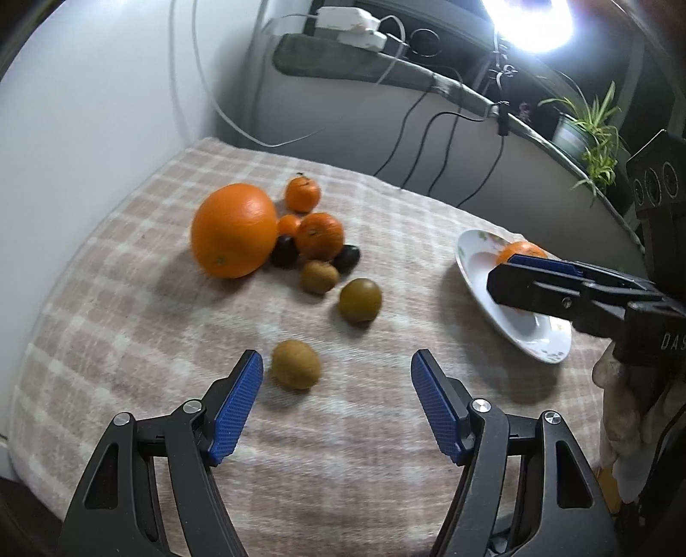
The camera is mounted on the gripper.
Q1. Which of the image's two halves, left or right, should you print if you want the large orange near (x=234, y=223) in the print?
A1. Left.

Q2. Would the gripper need to open wider for the small tan fruit near (x=296, y=366) than for the large orange near (x=234, y=223)?
A2. No.

Q3. If the image were rotated 180 degrees, which side would the white flowered plate near (x=544, y=337) be on, left or right?
A3. Left.

Q4. Suppose the image is a map with north at the top. Is the large orange near (x=234, y=223) north of the small tan fruit near (x=296, y=366)?
A4. Yes.

Q5. If the small tan fruit near (x=296, y=366) were set centered on the large orange near (x=234, y=223), would some of the large orange near (x=234, y=223) still show around it when seen from above?
A5. Yes.

Q6. Which half of the photo should I crop off to remove the large orange near (x=234, y=223), left or right?
A6. Left.

